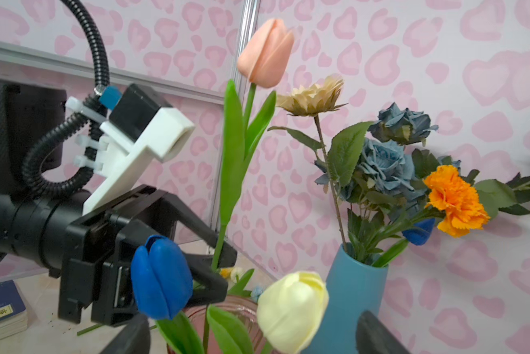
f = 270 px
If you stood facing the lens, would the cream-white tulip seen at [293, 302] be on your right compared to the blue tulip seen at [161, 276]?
No
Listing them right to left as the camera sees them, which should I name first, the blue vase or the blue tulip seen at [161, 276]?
The blue vase
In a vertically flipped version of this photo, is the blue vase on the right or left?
Right
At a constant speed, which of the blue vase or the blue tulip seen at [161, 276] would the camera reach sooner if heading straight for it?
The blue tulip
